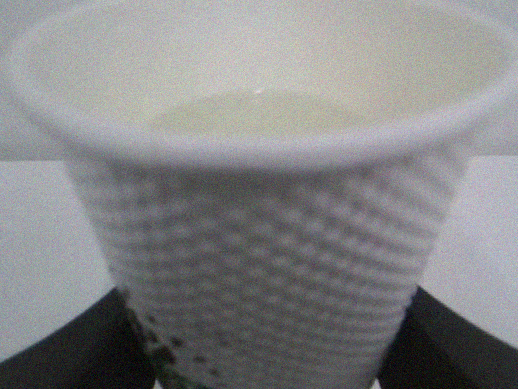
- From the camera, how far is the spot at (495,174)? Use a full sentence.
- From where the picture was taken, the spot at (495,174) is about 9.7 inches away.
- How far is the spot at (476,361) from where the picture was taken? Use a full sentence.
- As far as I can tell, the spot at (476,361) is 2.6 inches from the camera.
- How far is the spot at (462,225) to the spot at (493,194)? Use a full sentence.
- Between the spot at (462,225) and the spot at (493,194), the distance is 1.6 inches.
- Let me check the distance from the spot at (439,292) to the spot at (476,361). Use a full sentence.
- Going straight from the spot at (439,292) to the spot at (476,361) covers 4.3 inches.
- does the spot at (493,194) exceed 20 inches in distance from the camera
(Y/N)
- N
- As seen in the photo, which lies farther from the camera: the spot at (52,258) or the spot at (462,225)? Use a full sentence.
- When the spot at (52,258) and the spot at (462,225) are compared by camera distance, the farther is the spot at (462,225).
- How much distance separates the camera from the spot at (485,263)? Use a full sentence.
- The estimated depth of the spot at (485,263) from the camera is 7.2 inches.
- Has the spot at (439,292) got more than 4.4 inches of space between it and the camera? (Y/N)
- Y
